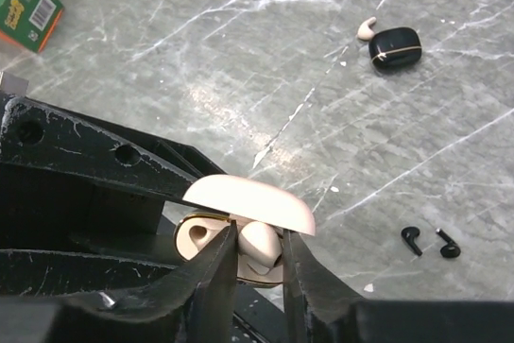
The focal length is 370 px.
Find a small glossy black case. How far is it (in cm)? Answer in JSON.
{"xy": [394, 47], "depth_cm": 38.9}
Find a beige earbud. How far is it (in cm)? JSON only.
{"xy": [365, 33], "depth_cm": 40.9}
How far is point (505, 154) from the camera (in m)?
0.385
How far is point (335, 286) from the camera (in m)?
0.087
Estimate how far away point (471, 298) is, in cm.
36.7
